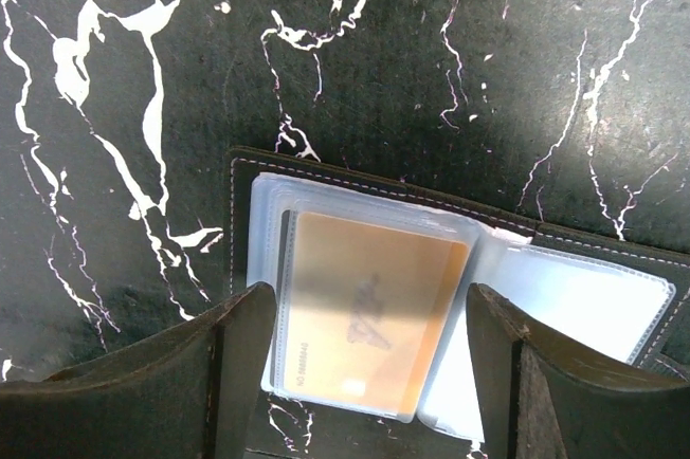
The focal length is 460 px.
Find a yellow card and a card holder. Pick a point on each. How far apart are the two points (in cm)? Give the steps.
Yellow card: at (373, 281), depth ≈ 15.8 cm
Card holder: at (316, 216), depth ≈ 15.0 cm
Offset across the image ≈ 2.8 cm
Depth offset = 15.8 - 15.0 = 0.8 cm
Total distance = √(offset across the image² + depth offset²) = √(2.8² + 0.8²) = 2.9 cm
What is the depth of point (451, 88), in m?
0.129
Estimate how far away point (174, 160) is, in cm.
15.4
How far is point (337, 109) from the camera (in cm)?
13.7
